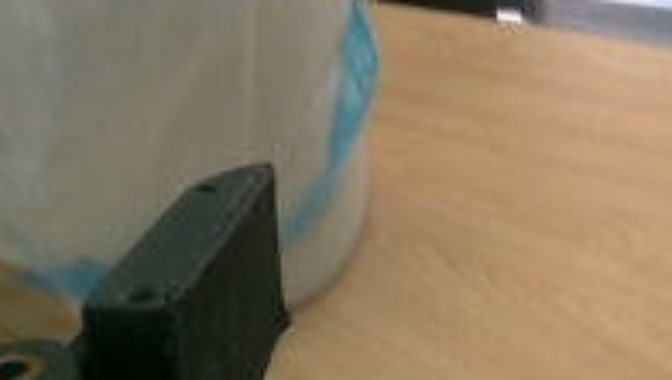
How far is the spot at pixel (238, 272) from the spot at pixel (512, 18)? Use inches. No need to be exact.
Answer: roughly 80 inches
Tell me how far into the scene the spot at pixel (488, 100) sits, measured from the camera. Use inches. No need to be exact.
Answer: 20 inches from the camera.
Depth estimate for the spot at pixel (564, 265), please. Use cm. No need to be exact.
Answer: 36 centimeters, roughly.
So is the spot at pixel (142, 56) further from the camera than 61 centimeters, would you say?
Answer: no
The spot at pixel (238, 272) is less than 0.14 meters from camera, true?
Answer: yes
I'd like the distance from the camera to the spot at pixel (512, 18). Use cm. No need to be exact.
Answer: That's 199 centimeters.
